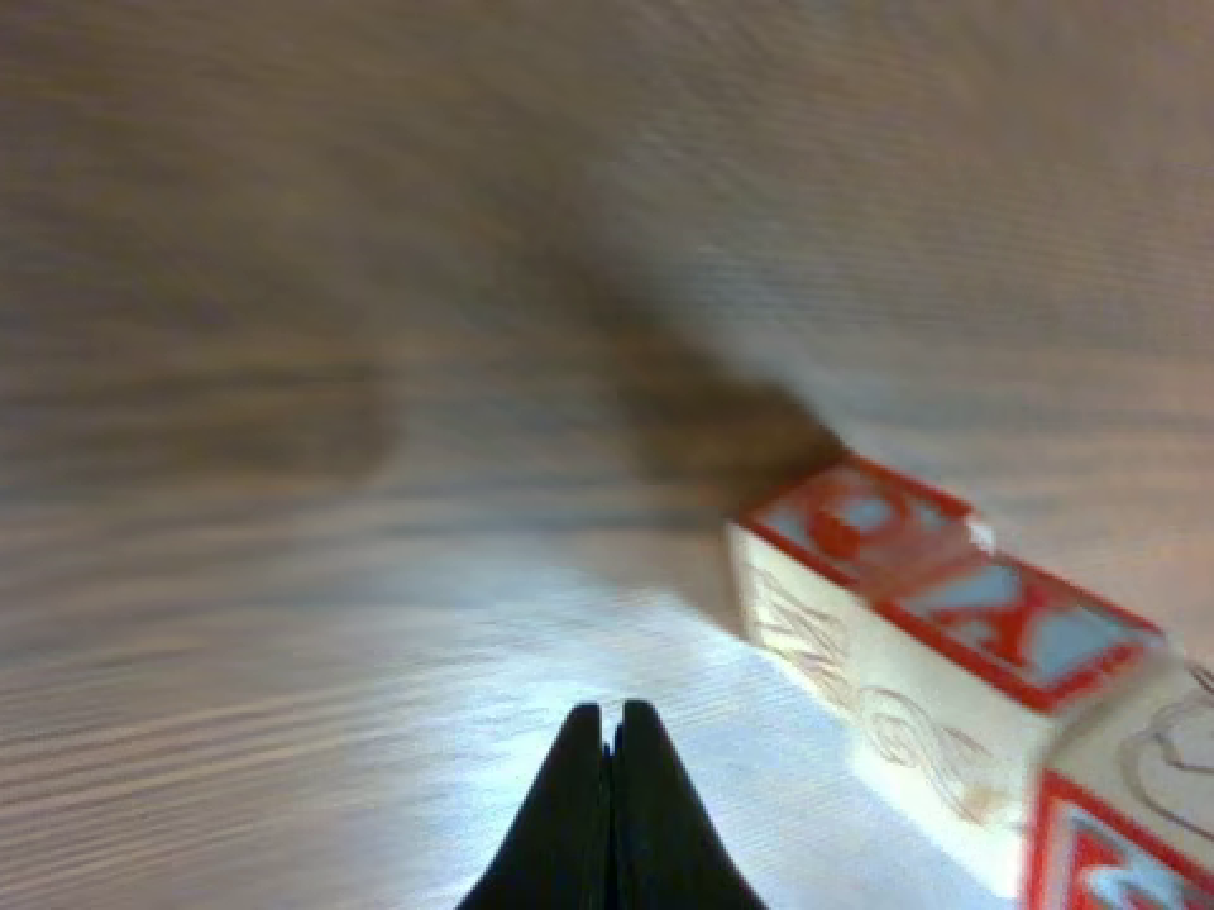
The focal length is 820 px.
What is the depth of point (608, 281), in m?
0.117
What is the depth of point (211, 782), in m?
0.110
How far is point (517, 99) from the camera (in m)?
0.102
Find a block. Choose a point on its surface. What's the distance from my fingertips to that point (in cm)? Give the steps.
Where the fingertips would meet: at (612, 747), depth ≈ 9.5 cm
Block: at (997, 653), depth ≈ 10.5 cm
Ahead = object depth - fingertip depth = 10.5 - 9.5 = 1.0 cm
Right of the fingertips ≈ 4.9 cm
Down from the fingertips ≈ -0.9 cm
Total distance = sqrt(ahead^2 + right^2 + down^2) = sqrt(1.0^2 + 4.9^2 + (-0.9)^2) = 5.1 cm
